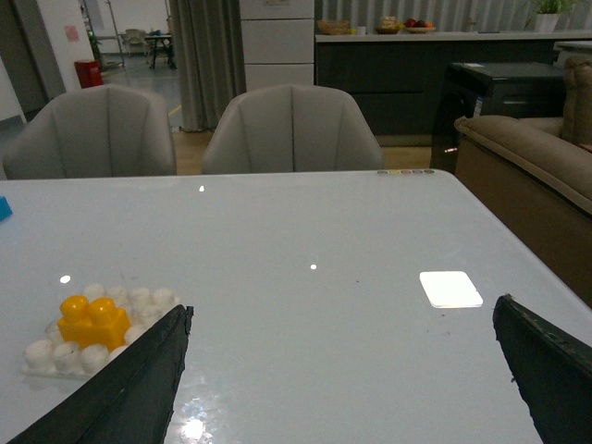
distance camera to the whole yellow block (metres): 0.390
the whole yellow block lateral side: left
